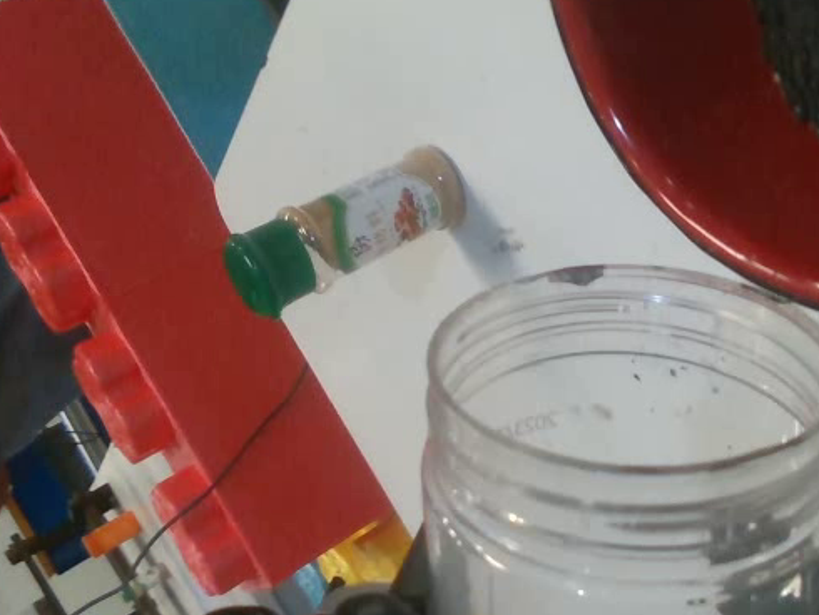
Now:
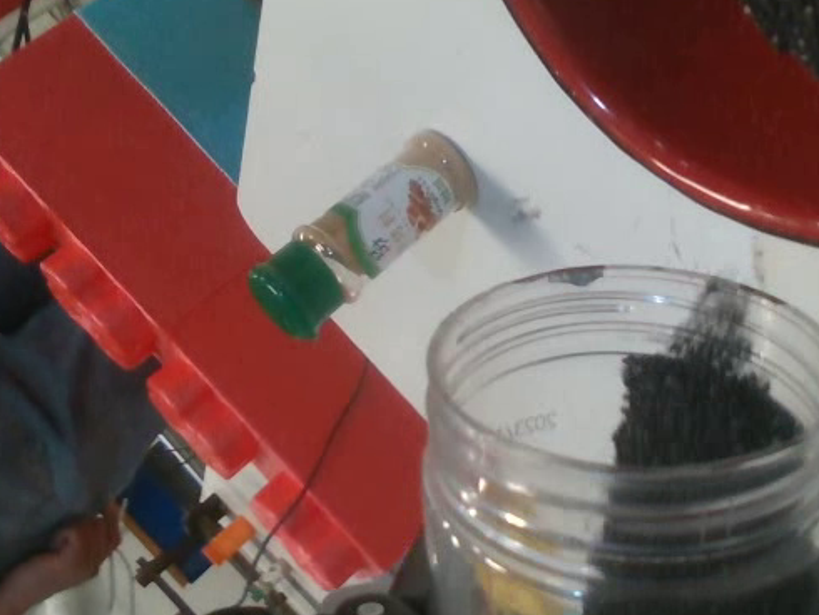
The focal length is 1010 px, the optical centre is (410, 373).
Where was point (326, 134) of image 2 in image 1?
[325, 132]
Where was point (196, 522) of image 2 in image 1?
[82, 509]
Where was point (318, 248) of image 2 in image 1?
[301, 231]
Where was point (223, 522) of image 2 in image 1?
[108, 515]
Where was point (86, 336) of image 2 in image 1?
[21, 290]
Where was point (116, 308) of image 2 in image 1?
[60, 268]
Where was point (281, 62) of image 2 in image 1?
[297, 53]
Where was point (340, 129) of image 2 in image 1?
[340, 130]
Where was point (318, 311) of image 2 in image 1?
[287, 293]
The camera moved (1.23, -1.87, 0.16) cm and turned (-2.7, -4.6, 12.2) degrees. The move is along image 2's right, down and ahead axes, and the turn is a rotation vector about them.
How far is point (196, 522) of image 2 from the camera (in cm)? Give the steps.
Match in image 1: (82, 509)
Lens distortion: small
With the camera's turn undone = (82, 509) rotated by (2.7, 4.6, -12.2) degrees = (201, 515)
Disparity in y = 515 - 522 = -7 px, too small to triangulate
Estimated depth ≈ 217.4 cm
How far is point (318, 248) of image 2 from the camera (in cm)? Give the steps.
Match in image 1: (301, 231)
Lens distortion: small
With the camera's turn undone = (301, 231) rotated by (2.7, 4.6, -12.2) degrees = (349, 201)
Disparity in y = 201 - 248 = -47 px
Pixels from centre = 201 - 373 = -172 px
Depth = (focal length * move down - pixels from centre * move ahead) / disparity = (1010 * (-1.87) - (-172) * 0.16) / (-47) = (-1888.7 - (-27.52)) / (-47) = -1861.18 / (-47) = 39.6 cm
